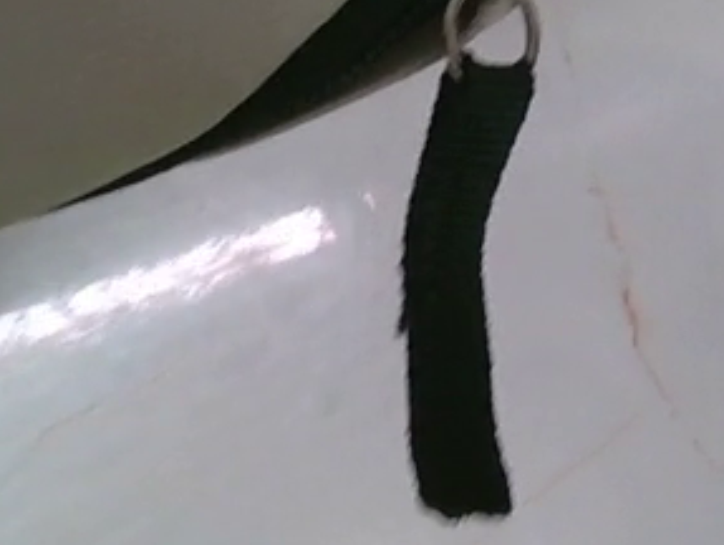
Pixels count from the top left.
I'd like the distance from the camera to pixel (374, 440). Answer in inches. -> 6.4
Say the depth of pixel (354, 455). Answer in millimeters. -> 161
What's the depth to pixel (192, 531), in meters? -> 0.151
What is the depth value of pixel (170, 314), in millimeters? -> 136
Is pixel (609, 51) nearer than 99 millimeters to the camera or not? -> No
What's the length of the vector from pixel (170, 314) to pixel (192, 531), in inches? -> 1.4
